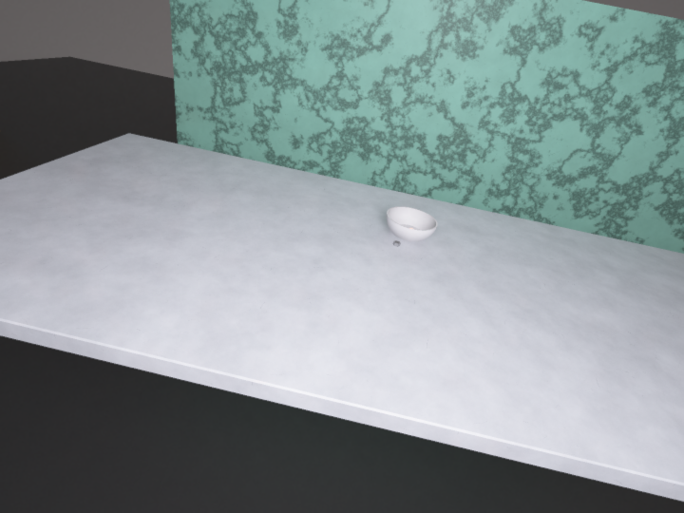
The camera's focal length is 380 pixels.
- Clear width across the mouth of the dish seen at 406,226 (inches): 4.1
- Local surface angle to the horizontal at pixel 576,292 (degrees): 0
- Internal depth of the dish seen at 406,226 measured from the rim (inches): 1.3
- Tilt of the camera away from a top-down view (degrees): 59
